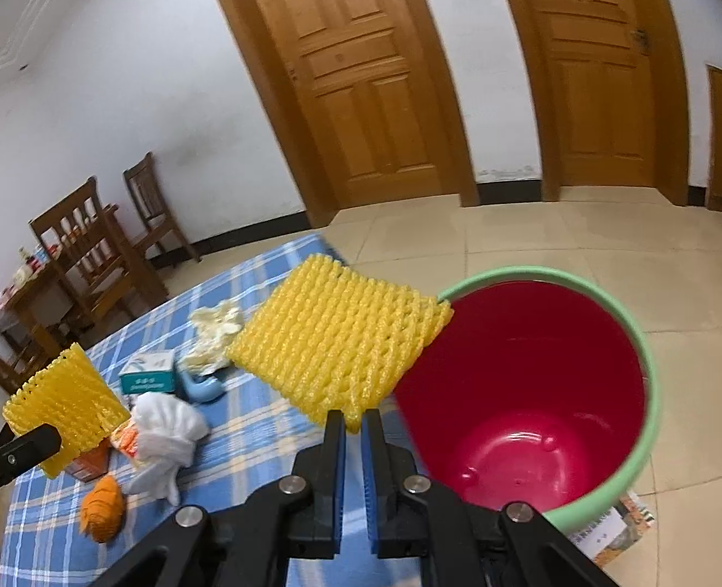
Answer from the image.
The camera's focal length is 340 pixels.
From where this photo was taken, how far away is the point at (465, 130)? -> 146.5cm
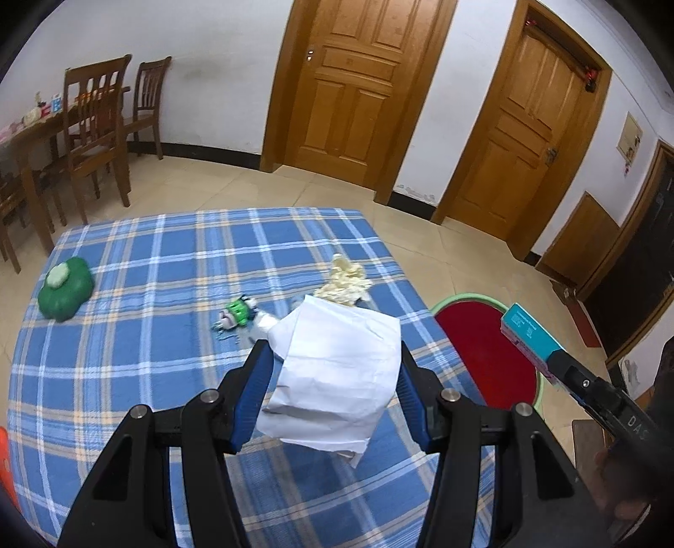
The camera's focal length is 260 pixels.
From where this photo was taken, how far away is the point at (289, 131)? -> 176.1cm
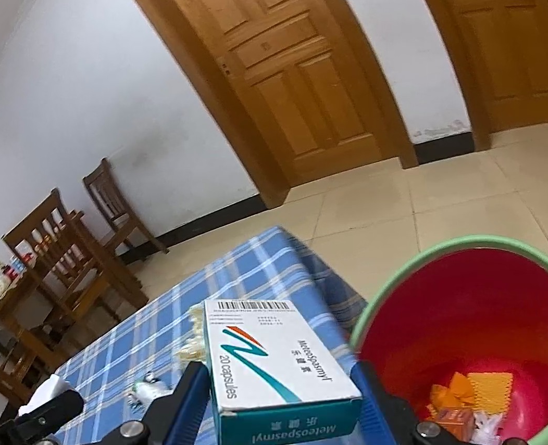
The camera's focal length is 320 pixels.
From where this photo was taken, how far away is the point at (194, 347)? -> 29.8cm
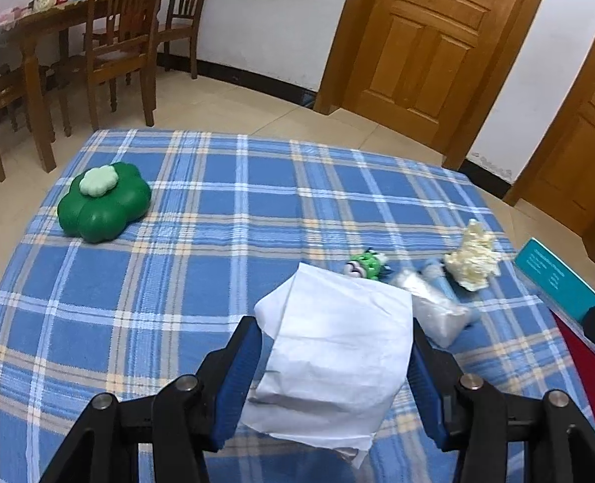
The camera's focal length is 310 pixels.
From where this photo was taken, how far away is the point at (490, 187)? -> 160.2cm
